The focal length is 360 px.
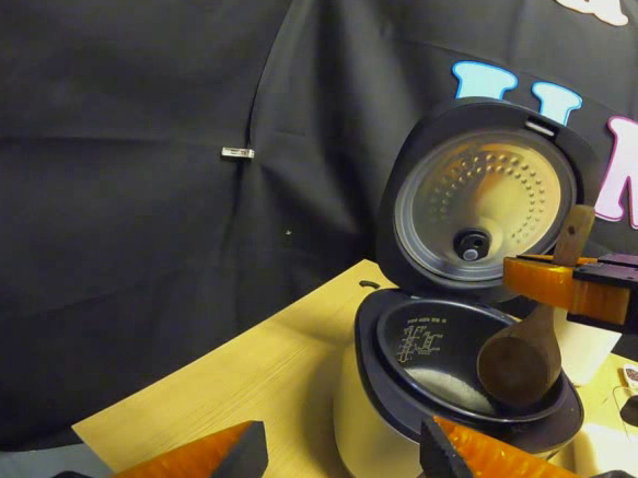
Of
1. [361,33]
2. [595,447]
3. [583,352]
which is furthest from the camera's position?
[361,33]

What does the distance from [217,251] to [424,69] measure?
0.78m

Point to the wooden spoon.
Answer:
(528, 346)

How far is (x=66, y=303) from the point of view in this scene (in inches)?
23.12

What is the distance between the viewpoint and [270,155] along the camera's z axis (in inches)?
36.65

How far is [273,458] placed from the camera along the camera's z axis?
0.28m

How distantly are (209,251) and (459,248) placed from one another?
71.9 cm

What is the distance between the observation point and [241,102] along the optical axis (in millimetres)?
839

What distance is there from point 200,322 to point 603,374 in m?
1.05

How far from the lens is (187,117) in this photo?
2.381ft

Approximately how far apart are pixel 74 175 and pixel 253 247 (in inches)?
21.47

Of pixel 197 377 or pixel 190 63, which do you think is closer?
pixel 197 377

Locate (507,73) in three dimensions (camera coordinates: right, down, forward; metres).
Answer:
(0.450, -0.478, 0.684)

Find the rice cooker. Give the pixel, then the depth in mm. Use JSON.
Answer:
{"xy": [401, 433], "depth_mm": 196}

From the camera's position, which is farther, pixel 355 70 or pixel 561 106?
pixel 355 70

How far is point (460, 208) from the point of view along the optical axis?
34.7cm

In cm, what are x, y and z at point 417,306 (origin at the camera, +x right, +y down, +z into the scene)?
(10.8, 8.4, 36.8)

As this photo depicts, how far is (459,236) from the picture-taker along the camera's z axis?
36.4 centimetres

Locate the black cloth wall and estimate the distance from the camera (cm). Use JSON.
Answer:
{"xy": [81, 139], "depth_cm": 52.6}

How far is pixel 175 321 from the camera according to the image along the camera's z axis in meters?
0.88
